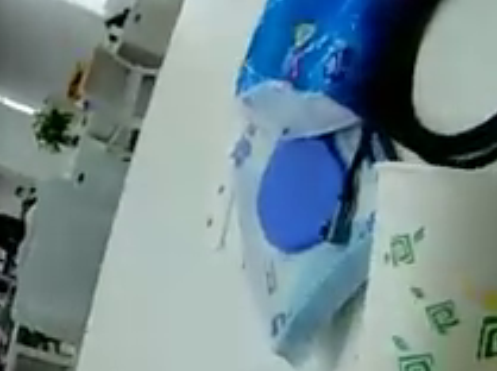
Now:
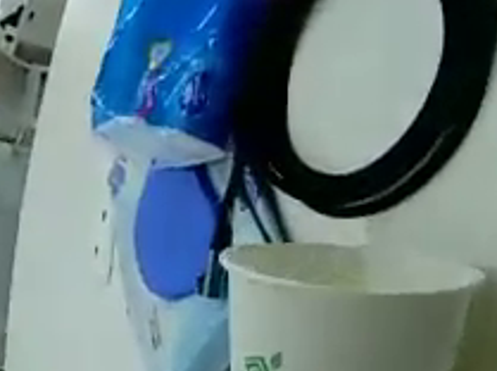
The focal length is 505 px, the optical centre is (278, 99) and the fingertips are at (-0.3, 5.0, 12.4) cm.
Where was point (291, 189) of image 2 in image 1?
[412, 146]
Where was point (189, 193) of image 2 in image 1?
[317, 157]
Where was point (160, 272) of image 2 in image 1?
[282, 227]
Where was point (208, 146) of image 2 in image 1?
[345, 110]
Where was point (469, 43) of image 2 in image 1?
out of view
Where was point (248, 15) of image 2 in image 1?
[382, 8]
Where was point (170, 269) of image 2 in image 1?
[292, 224]
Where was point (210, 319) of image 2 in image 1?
[333, 260]
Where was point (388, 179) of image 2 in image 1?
[491, 139]
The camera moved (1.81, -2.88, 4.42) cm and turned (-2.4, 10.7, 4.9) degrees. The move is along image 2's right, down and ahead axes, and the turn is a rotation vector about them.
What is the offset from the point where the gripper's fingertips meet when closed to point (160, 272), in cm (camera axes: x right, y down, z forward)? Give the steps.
In image 1: (282, 227)
Lens distortion: too large to triangulate
Estimated depth: about 29.5 cm
Right of the camera: about -7.3 cm
Down from the camera: about 10.7 cm
From the fingertips = (right, down, depth) - fingertips = (-7.3, 10.7, 29.5) - (-0.3, 5.0, 12.4) = (-7.0, 5.7, 17.1) cm
Is that point where the fingertips would close? no
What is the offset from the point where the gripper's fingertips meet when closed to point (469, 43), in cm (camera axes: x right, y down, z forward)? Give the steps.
In image 1: out of view, so can't triangulate
Estimated depth: about 16.6 cm
Right of the camera: about 6.7 cm
Down from the camera: about -1.9 cm
From the fingertips = (right, down, depth) - fingertips = (6.7, -1.9, 16.6) - (-0.3, 5.0, 12.4) = (7.0, -6.9, 4.2) cm
Is that point where the fingertips would close? no
